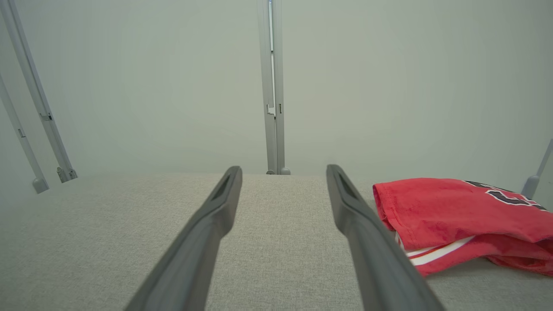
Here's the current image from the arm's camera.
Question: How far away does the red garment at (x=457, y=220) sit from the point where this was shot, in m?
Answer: 0.263

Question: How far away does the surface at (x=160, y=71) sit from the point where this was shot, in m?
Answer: 0.798

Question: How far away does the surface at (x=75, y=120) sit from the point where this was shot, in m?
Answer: 0.916

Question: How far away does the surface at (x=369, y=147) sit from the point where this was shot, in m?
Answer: 0.809

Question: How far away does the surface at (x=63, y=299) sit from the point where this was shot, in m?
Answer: 0.246

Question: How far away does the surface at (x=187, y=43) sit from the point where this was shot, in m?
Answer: 0.752

